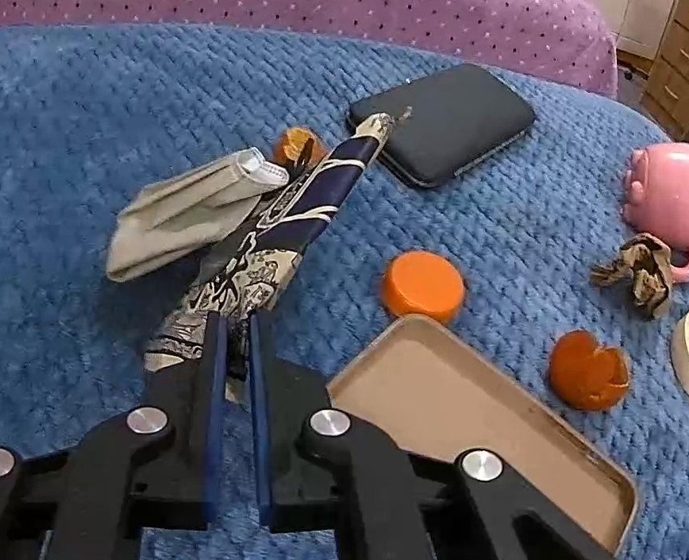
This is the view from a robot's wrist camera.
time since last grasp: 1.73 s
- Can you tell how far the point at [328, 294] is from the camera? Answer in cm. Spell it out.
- Twenty-three centimetres
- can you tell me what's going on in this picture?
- a black gripper is reaching over a textured blanket scattered with a patterned item, a folded cloth-like thing, a dark case, a tray, some orange peel and a few other bits.
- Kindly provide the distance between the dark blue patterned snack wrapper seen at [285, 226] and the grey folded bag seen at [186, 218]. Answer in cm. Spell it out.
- Five centimetres
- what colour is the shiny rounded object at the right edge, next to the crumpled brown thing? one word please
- pink
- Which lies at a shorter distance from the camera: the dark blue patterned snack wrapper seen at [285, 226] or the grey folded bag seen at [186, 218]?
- The dark blue patterned snack wrapper
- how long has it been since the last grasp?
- it's been 1.73 s since the last grasp.
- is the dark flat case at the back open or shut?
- the case is shut.
